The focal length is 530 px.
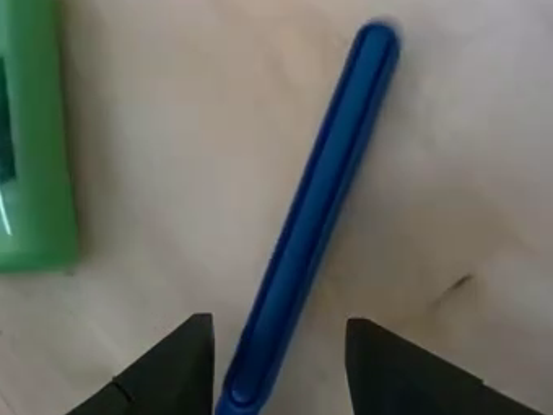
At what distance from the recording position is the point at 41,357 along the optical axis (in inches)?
5.32

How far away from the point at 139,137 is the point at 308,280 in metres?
0.06

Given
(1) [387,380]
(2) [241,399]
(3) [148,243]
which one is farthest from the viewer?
(3) [148,243]

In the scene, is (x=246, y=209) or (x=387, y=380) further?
(x=246, y=209)

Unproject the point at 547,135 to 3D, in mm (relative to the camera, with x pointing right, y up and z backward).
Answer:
(55, 14, -114)

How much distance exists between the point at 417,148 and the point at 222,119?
46 mm

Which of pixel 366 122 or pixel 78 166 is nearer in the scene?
pixel 366 122

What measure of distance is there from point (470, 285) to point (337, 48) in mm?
61

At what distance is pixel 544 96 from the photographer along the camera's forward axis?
11.5 centimetres

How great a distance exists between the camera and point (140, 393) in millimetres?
69

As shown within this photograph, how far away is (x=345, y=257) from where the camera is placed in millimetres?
121

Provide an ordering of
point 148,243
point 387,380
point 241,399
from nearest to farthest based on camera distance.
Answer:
point 387,380
point 241,399
point 148,243

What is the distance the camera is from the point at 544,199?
0.11m

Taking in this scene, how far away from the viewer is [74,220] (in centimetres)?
12.6

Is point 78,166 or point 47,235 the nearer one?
point 47,235

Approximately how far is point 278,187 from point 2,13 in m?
0.07

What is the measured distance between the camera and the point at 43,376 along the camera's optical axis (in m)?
0.14

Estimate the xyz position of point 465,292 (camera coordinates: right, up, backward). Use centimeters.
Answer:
(4.0, -1.8, -11.5)

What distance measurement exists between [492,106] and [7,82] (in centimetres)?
10.6

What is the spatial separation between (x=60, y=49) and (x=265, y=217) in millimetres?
73

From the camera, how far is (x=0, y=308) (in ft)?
0.46

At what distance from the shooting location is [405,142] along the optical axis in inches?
4.74

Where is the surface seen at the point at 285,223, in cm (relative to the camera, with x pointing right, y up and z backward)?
(0.2, -0.4, -11.5)
